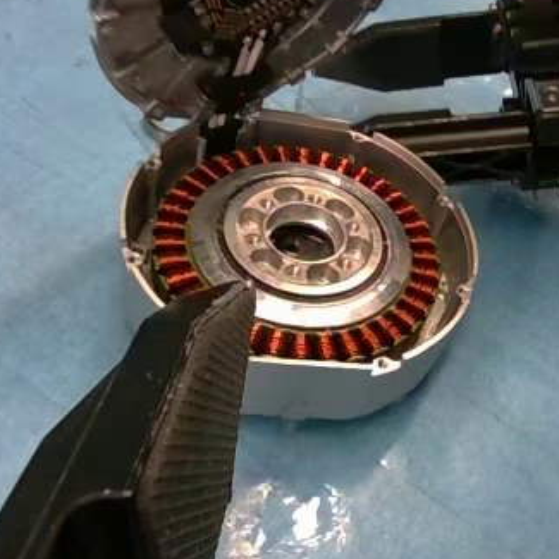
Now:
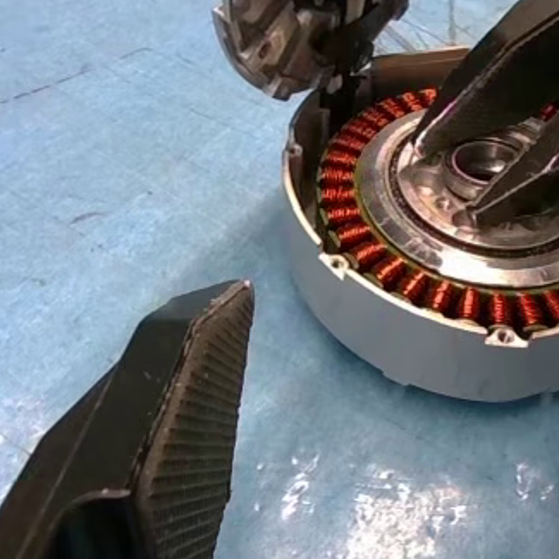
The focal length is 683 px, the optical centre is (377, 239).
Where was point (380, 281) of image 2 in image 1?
hidden
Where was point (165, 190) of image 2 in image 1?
out of view
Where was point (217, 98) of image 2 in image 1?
[54, 148]
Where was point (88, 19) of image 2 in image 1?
out of view
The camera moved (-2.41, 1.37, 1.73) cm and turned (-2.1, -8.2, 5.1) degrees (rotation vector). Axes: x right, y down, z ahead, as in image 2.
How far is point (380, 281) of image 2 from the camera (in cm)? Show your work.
Same point in image 1: hidden, so can't triangulate
Depth ~ 12.9 cm
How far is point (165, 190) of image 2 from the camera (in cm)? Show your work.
Same point in image 1: out of view, so can't triangulate
Depth ~ 17.4 cm
